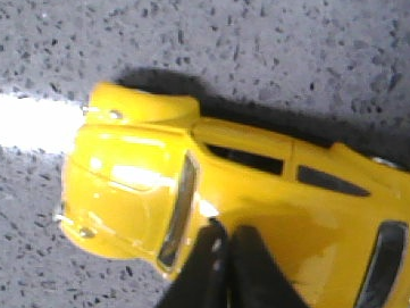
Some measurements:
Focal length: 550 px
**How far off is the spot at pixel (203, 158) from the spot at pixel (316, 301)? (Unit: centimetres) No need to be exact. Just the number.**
4

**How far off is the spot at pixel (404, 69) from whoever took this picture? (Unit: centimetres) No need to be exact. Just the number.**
15

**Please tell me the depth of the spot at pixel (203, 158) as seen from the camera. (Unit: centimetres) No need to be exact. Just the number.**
13

